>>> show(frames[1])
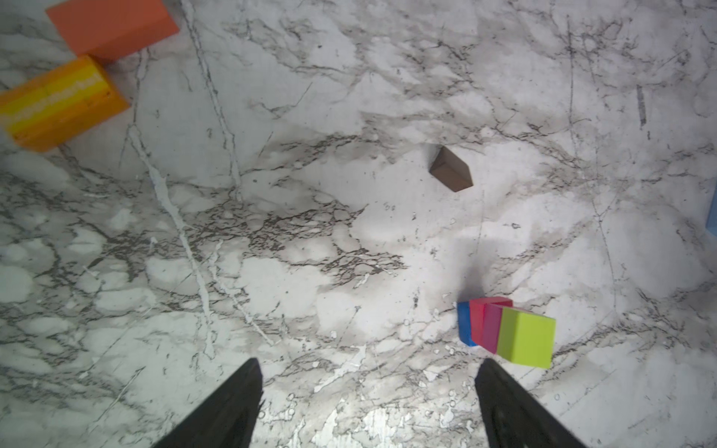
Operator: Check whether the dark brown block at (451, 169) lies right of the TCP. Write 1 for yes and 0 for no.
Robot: 1
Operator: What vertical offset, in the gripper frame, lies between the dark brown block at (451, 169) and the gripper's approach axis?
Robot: up: 4.1 centimetres
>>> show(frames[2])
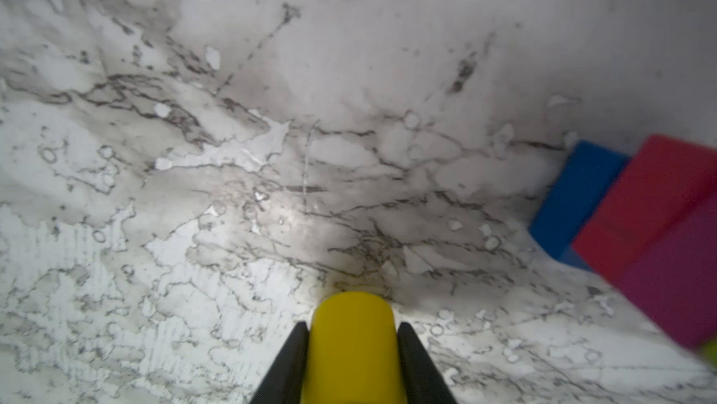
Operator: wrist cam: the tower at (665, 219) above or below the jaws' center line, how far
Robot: up: 5.8 centimetres
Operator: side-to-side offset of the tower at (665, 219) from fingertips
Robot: right: 6.1 centimetres
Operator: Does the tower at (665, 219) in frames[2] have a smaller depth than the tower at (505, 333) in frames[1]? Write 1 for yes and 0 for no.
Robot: 1
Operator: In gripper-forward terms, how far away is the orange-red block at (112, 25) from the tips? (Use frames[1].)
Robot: about 13.6 centimetres
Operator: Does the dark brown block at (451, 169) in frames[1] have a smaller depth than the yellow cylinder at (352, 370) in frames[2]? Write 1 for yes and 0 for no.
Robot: 0
